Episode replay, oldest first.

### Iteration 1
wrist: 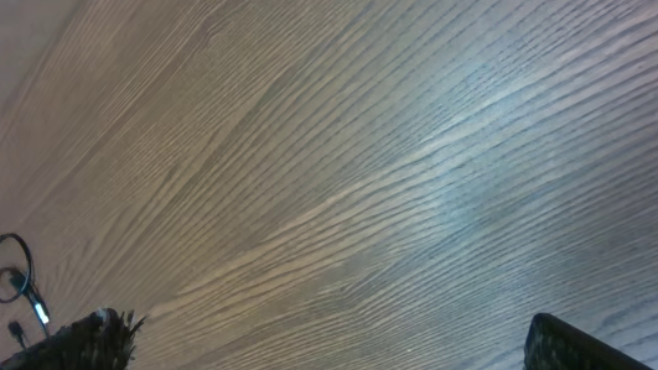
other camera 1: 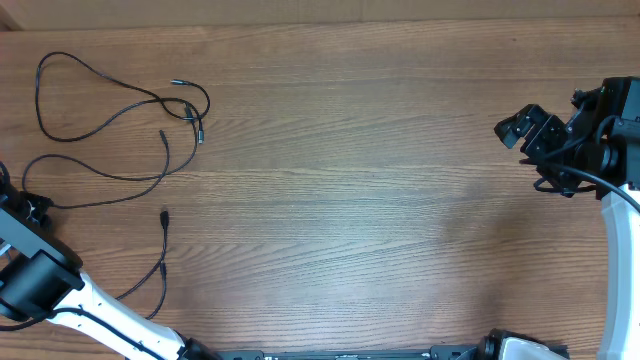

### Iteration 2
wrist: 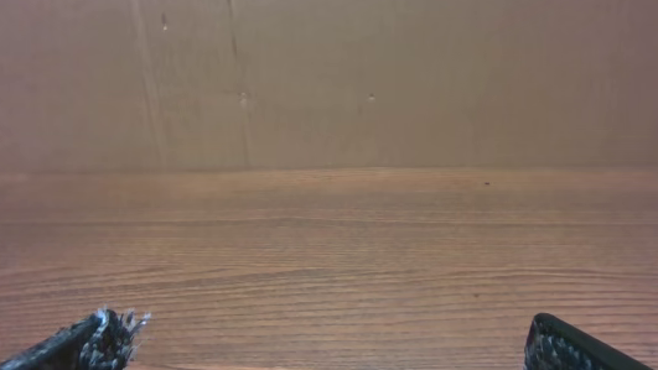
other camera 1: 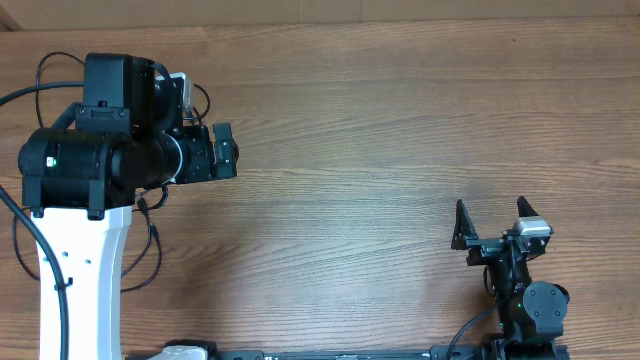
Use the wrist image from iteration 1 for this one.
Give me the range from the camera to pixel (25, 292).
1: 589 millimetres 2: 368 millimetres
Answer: 1
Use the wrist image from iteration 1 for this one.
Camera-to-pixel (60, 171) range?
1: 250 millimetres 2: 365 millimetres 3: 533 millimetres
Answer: 3
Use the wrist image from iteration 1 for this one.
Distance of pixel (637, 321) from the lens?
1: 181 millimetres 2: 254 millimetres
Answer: 2
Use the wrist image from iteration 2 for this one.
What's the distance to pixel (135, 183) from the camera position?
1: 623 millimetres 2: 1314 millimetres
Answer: 1
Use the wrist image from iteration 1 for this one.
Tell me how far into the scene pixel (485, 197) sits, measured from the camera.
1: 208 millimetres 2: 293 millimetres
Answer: 2
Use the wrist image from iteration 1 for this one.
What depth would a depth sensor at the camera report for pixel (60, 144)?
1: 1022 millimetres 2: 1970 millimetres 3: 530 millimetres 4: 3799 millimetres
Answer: 3
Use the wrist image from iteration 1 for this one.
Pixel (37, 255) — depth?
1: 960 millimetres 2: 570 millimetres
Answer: 2
